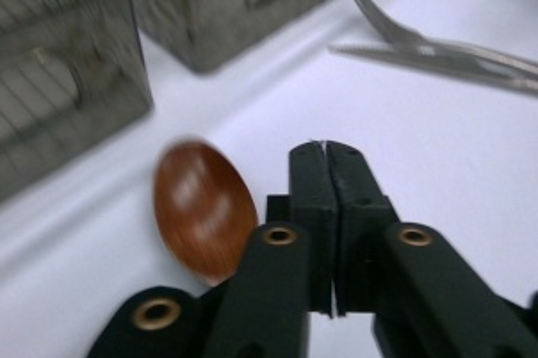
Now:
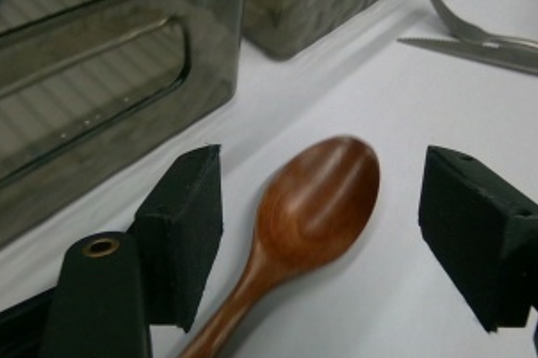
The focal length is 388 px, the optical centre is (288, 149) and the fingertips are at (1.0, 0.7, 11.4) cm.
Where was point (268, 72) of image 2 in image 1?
[189, 86]
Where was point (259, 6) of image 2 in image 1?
[175, 24]
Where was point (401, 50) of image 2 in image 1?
[331, 60]
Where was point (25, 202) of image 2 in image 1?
out of view
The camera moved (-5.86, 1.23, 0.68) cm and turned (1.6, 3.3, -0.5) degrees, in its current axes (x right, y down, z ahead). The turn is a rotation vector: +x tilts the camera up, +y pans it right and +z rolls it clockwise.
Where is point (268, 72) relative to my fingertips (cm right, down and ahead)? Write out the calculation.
Same point in image 1: (189, 86)
Lens distortion: small
Corrected for the turn = (189, 86) rotated by (-1.6, -3.3, 0.5) degrees = (166, 95)
Parallax in x = 166 - 268 = -102 px
Pixels from centre = 166 - 288 = -122 px
Depth = (focal length * move right - pixels from centre * move ahead) / parallax = (388 * (-5.86) - (-122) * 0.68) / (-102) = (-2273.68 - (-82.96)) / (-102) = -2190.72 / (-102) = 21.5 cm
Right of the camera = (x - centre x) * depth / focal length = (268 - 288) * 21.5 / 388 = -1.1 cm
Down from the camera = (y - centre y) * depth / focal length = (72 - 149) * 21.5 / 388 = -4.3 cm
Offset = (right, down, depth) - fingertips = (-1.1, -4.3, 21.5) - (1.0, 0.7, 11.4) = (-2.1, -5.0, 10.1) cm
Would closing now pinch that exact spot? no
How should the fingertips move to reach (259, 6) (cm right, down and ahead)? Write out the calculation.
Same point in image 1: (175, 24)
Lens distortion: small
Corrected for the turn = (175, 24) rotated by (-1.6, -3.3, 0.5) degrees = (152, 33)
Parallax in x = 152 - 259 = -107 px
Pixels from centre = 152 - 288 = -136 px
Depth = (focal length * move right - pixels from centre * move ahead) / parallax = (388 * (-5.86) - (-136) * 0.68) / (-107) = (-2273.68 - (-92.48)) / (-107) = -2181.2 / (-107) = 20.4 cm
Right of the camera = (x - centre x) * depth / focal length = (259 - 288) * 20.4 / 388 = -1.5 cm
Down from the camera = (y - centre y) * depth / focal length = (6 - 149) * 20.4 / 388 = -7.5 cm
Offset = (right, down, depth) - fingertips = (-1.5, -7.5, 20.4) - (1.0, 0.7, 11.4) = (-2.5, -8.2, 9.0) cm
Would closing now pinch that exact spot? no
